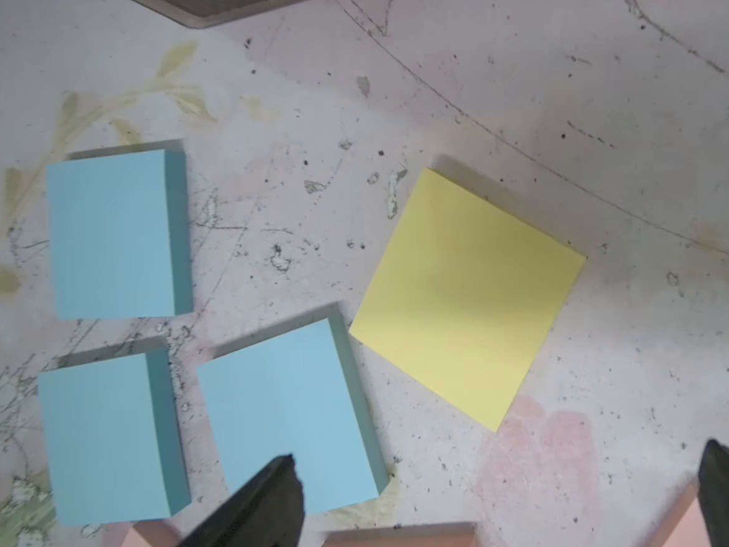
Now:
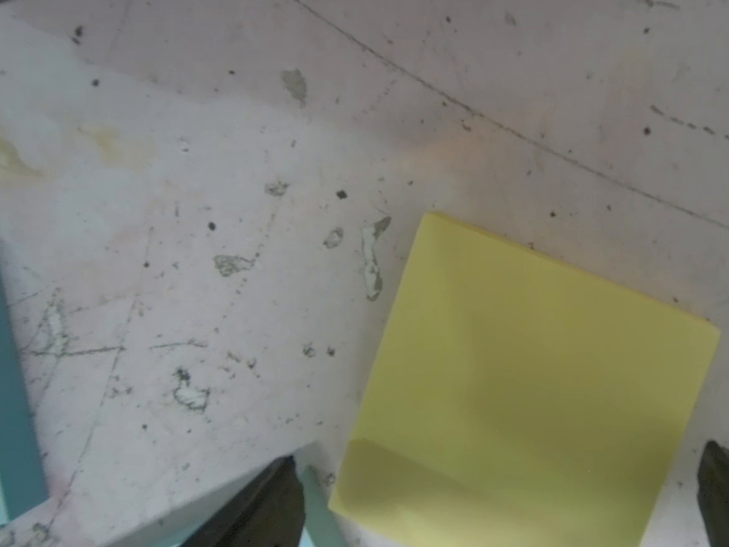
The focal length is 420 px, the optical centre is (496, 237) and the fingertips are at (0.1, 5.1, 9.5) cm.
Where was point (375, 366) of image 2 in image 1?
[385, 253]
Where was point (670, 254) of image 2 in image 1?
[569, 213]
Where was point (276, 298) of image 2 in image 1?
[336, 210]
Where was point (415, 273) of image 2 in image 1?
[414, 203]
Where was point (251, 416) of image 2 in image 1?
[312, 279]
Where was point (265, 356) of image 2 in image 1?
[325, 244]
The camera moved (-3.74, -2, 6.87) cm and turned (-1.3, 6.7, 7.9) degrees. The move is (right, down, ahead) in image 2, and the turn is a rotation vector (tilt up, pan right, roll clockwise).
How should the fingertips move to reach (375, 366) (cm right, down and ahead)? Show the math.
Same point in image 1: (385, 253)
Lens distortion: small
With the camera's turn undone = (385, 253) rotated by (1.3, -6.7, -7.9) degrees = (334, 263)
Shift in y = 263 - 366 = -103 px
Pixels from centre = 263 - 237 = 26 px
Depth = (focal length × move down - pixels from centre × move ahead) / shift = (420 × (-2) - 26 × 6.87) / (-103) = (-840 - 178.62) / (-103) = -1018.62 / (-103) = 9.9 cm
Right of the camera ≈ -2.9 cm
Down from the camera ≈ 2.8 cm
Offset = (right, down, depth) - fingertips = (-2.9, 2.8, 9.9) - (0.1, 5.1, 9.5) = (-3.0, -2.3, 0.4) cm
Between the fingers? no
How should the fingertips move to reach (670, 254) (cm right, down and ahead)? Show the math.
Same point in image 1: (569, 213)
Lens distortion: small
With the camera's turn undone = (569, 213) rotated by (1.3, -6.7, -7.9) degrees = (515, 197)
Shift in x = 515 - 670 = -155 px
Pixels from centre = 515 - 496 = 19 px
Depth = (focal length × move right - pixels from centre × move ahead) / shift = (420 × (-3.74) - 19 × 6.87) / (-155) = (-1570.8 - 130.53) / (-155) = -1701.33 / (-155) = 11.0 cm
Right of the camera = (x - centre x) × depth / focal length = (670 - 496) × 11.0 / 420 = 4.6 cm
Down from the camera = (y - centre y) × depth / focal length = (254 - 237) × 11.0 / 420 = 0.4 cm
Offset = (right, down, depth) - fingertips = (4.6, 0.4, 11.0) - (0.1, 5.1, 9.5) = (4.5, -4.7, 1.5) cm
Between the fingers? no
